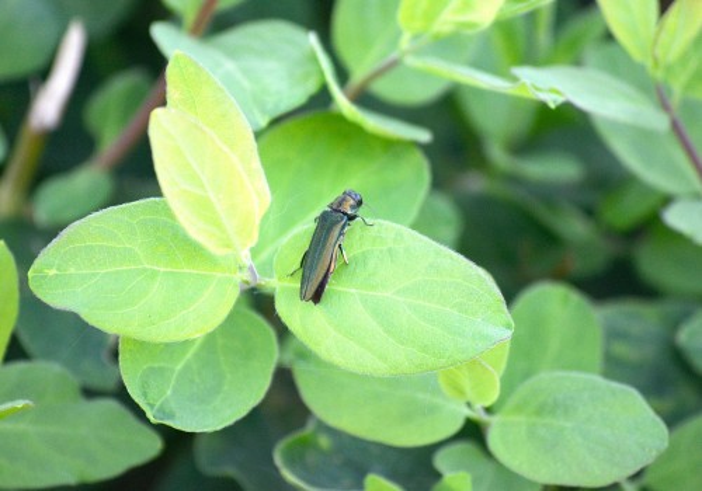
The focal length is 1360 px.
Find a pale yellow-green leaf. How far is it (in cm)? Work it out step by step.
Pixel: (204, 183)
Edge pixels: (157, 110), (246, 257)
Size in pixels = sqrt((246 - 157)^2 + (257 - 110)^2) = 172 px
Real size ≈ 1.8 cm
Depth = focal length * real size / size in pixels = 1360 * 1.8 / 172 = 14.2 cm
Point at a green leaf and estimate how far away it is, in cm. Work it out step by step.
Pixel: (393, 305)
Edge pixels: (275, 291), (508, 316)
Size in pixels = sqrt((508 - 275)^2 + (316 - 291)^2) = 234 px
Real size ≈ 2.6 cm
Depth = focal length * real size / size in pixels = 1360 * 2.6 / 234 = 15.1 cm
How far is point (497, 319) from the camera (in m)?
0.147
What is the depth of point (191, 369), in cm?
15.8
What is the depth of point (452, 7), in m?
0.176
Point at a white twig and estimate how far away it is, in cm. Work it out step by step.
Pixel: (59, 80)
Edge pixels: (38, 131), (82, 23)
Size in pixels = sqrt((82 - 38)^2 + (131 - 23)^2) = 117 px
Real size ≈ 1.8 cm
Depth = focal length * real size / size in pixels = 1360 * 1.8 / 117 = 20.9 cm
